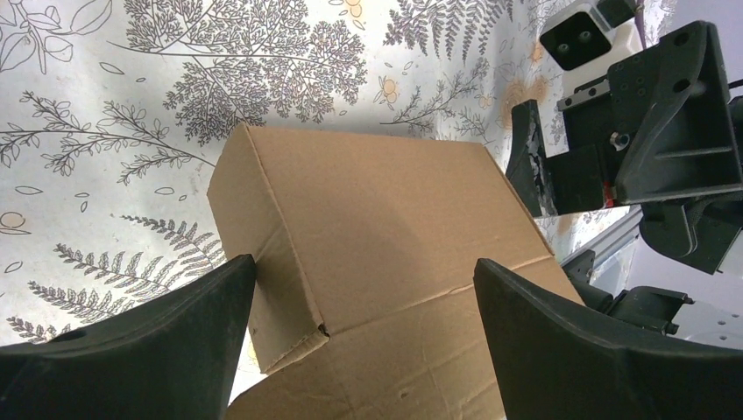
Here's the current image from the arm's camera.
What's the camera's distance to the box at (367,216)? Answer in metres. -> 0.162 meters.
